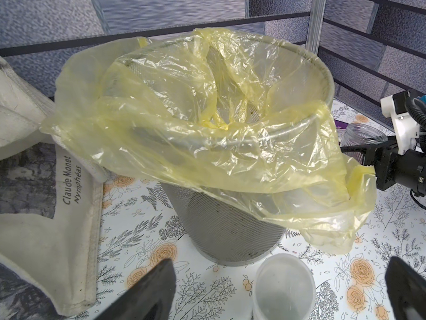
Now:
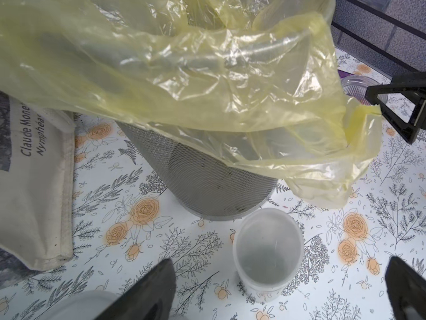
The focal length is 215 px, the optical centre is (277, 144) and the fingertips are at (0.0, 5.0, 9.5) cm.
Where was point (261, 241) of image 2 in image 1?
[277, 285]
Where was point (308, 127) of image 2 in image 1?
[317, 185]
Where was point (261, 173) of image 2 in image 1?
[279, 224]
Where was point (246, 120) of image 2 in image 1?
[273, 185]
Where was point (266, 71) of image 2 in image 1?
[287, 148]
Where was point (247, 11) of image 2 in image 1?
[263, 84]
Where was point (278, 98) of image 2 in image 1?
[297, 169]
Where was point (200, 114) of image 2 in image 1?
[243, 183]
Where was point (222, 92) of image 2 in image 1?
[259, 168]
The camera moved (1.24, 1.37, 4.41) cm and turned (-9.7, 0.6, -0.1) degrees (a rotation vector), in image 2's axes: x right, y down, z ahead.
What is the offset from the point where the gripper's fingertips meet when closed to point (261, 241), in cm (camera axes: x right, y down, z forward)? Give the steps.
In image 1: (277, 285)
Lens distortion: small
Corrected for the turn = (277, 285) rotated by (9.7, -0.6, 0.1) degrees = (275, 238)
Parallax in x = 275 - 261 = 14 px
Pixels from centre = 275 - 277 = -2 px
Depth = (focal length × move right - pixels from centre × move ahead) / parallax = (215 × 1.24 - (-2) × 4.41) / 14 = (266.6 - (-8.82)) / 14 = 275.42 / 14 = 19.7 cm
Right of the camera ≈ -1.5 cm
Down from the camera ≈ 8.3 cm
Offset = (right, down, depth) - fingertips = (-1.5, 8.3, 19.7) - (0.0, 5.0, 9.5) = (-1.5, 3.3, 10.2) cm
Would closing now pinch that exact spot? no
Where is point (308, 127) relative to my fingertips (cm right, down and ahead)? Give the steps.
In image 1: (317, 185)
Lens distortion: small, but non-square pixels can throw off triangulation
Depth ≈ 14.1 cm
Right of the camera = (x - centre x) × depth / focal length = (308 - 277) × 14.1 / 215 = 2.0 cm
Down from the camera = (y - centre y) × depth / focal length = (127 - 144) × 14.1 / 215 = -1.1 cm
Offset = (right, down, depth) - fingertips = (2.0, -1.1, 14.1) - (0.0, 5.0, 9.5) = (2.0, -6.1, 4.6) cm
Would closing now pinch that exact spot? no
